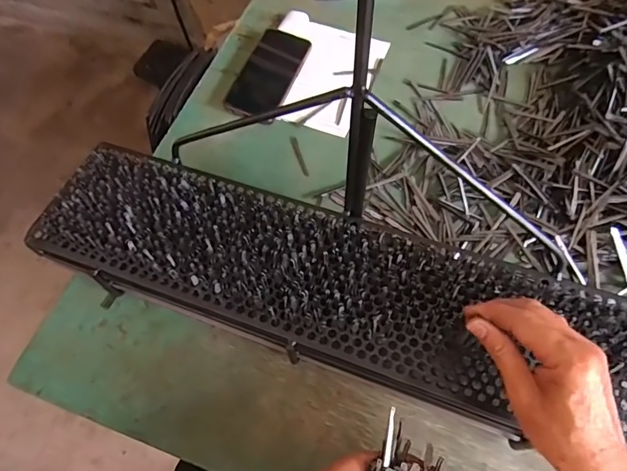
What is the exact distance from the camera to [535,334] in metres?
0.281

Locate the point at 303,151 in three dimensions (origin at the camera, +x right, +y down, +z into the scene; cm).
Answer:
(-1.4, -11.3, 57.1)

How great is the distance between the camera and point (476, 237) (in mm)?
489

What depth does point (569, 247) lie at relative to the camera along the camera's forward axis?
0.477m

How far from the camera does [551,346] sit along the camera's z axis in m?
0.273

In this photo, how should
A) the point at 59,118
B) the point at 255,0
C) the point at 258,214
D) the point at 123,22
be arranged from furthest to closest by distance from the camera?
the point at 123,22, the point at 59,118, the point at 255,0, the point at 258,214

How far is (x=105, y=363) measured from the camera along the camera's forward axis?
44.7cm

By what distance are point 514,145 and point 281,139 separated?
305mm

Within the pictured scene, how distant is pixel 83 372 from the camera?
44.3cm

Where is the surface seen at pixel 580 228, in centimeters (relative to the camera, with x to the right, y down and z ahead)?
(29.6, -0.7, 47.3)

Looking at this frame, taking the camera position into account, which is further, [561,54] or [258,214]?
[561,54]

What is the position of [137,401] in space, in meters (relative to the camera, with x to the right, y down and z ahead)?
(-0.178, 0.168, 0.432)

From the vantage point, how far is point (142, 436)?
41.9cm

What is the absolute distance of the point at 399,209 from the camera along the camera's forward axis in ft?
1.712

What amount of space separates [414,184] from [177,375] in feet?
1.155

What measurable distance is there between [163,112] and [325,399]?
0.442 meters

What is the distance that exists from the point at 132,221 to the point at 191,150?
0.174 meters

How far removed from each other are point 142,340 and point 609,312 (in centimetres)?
45.5

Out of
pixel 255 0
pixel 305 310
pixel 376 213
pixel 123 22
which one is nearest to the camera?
pixel 305 310

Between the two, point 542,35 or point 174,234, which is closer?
point 174,234

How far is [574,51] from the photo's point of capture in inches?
23.92

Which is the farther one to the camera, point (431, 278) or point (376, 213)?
point (376, 213)

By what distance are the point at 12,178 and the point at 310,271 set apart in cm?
134.6
